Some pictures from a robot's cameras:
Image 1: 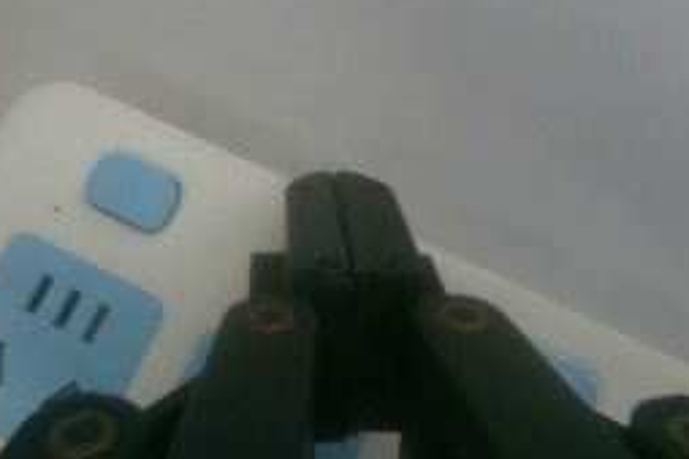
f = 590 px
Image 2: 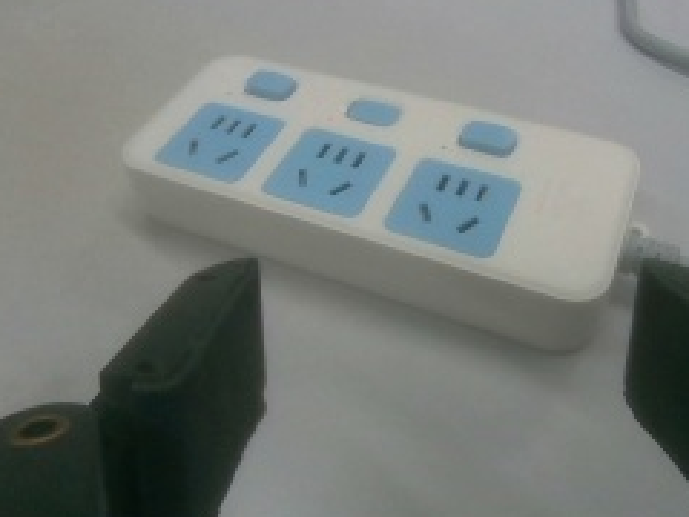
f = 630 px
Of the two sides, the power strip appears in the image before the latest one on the left.
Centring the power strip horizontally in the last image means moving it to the left.
